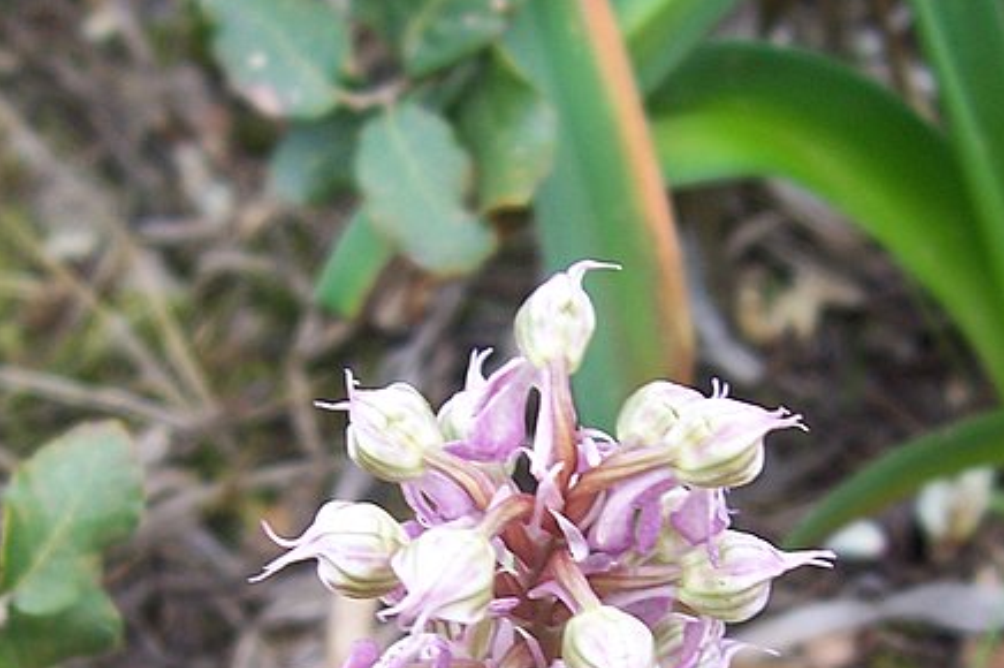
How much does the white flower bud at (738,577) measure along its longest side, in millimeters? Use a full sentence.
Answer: At full length, the white flower bud at (738,577) measures close to 21 millimeters.
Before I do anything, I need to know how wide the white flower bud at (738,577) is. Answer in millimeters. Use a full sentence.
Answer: The estimated width of the white flower bud at (738,577) is 11 millimeters.
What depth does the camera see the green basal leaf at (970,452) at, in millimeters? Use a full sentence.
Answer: In this image, the depth of the green basal leaf at (970,452) is roughly 544 millimeters.
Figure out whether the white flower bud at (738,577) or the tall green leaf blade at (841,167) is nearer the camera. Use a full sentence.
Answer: From the camera's viewpoint, the closer of the tall green leaf blade at (841,167) and the white flower bud at (738,577) is the white flower bud.
